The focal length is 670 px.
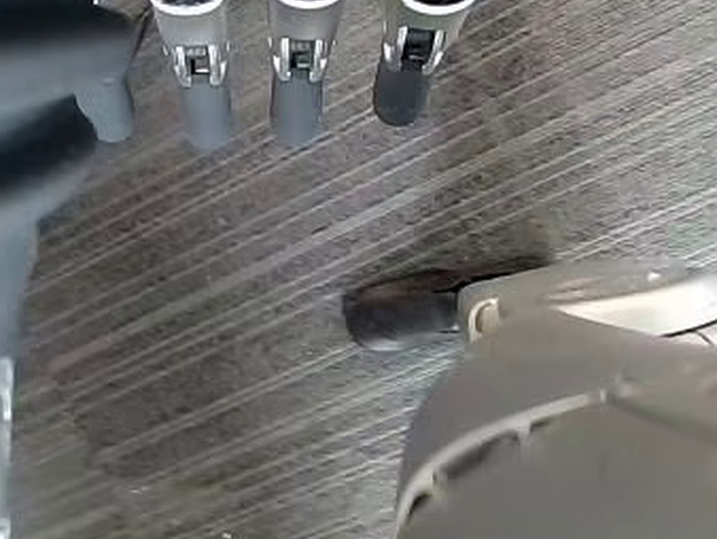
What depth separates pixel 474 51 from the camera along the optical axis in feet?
1.919

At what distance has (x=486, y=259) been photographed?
630 mm

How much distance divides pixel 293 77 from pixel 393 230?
44.3 centimetres

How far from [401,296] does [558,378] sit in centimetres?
40.8

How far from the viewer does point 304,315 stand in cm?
64.7

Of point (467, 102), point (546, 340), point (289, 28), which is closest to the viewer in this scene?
point (289, 28)

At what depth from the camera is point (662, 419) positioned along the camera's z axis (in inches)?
6.89

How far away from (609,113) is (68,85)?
0.595m

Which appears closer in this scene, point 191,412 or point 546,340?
point 546,340

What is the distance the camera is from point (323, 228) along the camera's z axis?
0.625m

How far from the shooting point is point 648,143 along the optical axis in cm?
60.1

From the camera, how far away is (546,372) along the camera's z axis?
8.95 inches

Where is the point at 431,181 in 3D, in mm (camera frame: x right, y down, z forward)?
(64, -79, 613)

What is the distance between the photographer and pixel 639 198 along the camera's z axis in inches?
24.09

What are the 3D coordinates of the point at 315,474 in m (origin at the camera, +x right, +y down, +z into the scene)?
(-0.045, 0.208, 0.688)

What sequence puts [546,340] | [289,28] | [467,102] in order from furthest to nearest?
[467,102] → [546,340] → [289,28]

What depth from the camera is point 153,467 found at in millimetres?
696

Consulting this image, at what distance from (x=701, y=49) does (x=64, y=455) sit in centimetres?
71.1

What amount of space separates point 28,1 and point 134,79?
23.28 inches

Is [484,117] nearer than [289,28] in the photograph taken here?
No

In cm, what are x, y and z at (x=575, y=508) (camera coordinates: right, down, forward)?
(5.1, 5.7, 17.5)

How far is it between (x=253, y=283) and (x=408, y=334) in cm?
15.3

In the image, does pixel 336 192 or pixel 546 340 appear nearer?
pixel 546 340
